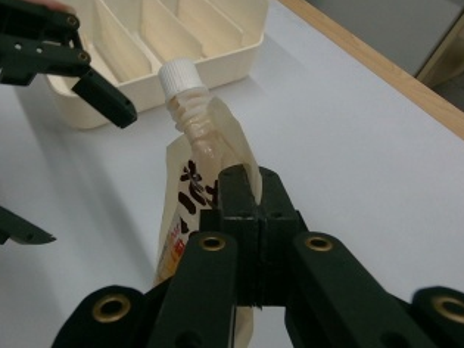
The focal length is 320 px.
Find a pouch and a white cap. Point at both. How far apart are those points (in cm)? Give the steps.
Pouch: pixel (201, 193), depth ≈ 12.1 cm
White cap: pixel (180, 74), depth ≈ 13.8 cm
Gap across the image ≈ 5.1 cm
Depth gap = 13.8 - 12.1 = 1.7 cm
Total distance = √(gap across the image² + depth gap²) = √(5.1² + 1.7²) = 5.4 cm
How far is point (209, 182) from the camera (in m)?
0.12
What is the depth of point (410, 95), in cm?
42.3
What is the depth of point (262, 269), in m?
0.08
